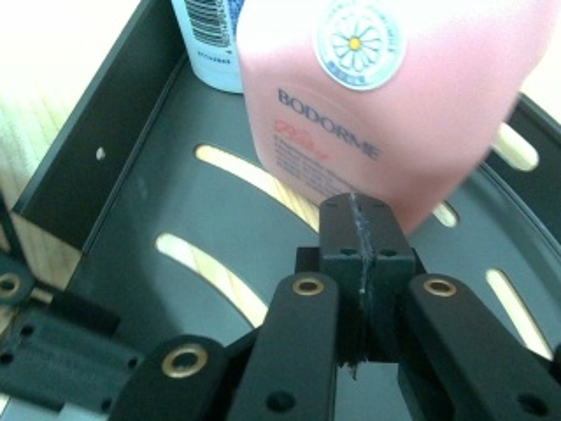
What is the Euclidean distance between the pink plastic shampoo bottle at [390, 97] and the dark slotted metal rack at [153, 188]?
10.4 centimeters
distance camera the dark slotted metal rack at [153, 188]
15.1 centimeters
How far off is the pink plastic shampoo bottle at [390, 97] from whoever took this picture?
7.6 centimeters
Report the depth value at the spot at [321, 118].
9.3 centimeters
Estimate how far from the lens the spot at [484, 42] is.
6.3 centimeters
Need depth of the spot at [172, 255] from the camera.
14.1 centimeters
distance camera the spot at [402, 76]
7.2 centimeters
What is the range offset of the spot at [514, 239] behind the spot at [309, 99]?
4.9 centimeters
